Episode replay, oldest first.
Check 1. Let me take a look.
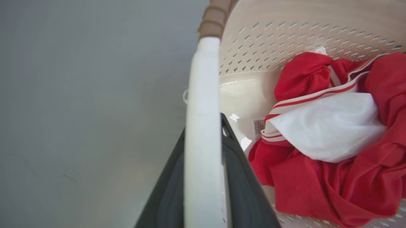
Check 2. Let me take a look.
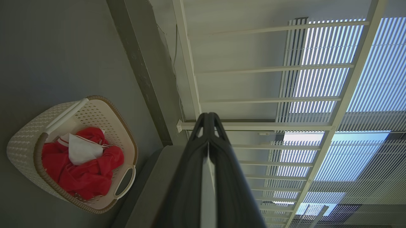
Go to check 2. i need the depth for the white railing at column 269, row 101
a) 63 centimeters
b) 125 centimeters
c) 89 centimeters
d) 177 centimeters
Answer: c
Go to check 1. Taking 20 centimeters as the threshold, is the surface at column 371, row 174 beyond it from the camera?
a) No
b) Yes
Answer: a
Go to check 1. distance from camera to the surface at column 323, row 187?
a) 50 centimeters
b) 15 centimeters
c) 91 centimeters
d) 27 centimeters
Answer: b
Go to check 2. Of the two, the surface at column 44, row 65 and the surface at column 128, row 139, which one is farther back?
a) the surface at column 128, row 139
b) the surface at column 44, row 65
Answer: a
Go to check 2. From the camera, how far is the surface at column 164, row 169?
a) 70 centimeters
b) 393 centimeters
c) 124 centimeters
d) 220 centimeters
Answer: a
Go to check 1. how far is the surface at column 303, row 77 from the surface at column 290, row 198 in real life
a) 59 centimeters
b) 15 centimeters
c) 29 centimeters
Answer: b
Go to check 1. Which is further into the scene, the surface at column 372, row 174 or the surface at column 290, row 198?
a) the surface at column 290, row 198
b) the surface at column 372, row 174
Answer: a
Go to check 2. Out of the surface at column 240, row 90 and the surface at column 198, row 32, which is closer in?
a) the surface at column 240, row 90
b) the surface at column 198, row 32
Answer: b
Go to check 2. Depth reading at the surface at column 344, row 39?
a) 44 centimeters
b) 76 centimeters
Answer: b
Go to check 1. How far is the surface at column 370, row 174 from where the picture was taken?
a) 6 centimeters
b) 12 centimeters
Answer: b
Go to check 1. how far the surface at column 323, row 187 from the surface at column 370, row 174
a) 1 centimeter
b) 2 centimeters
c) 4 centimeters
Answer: c
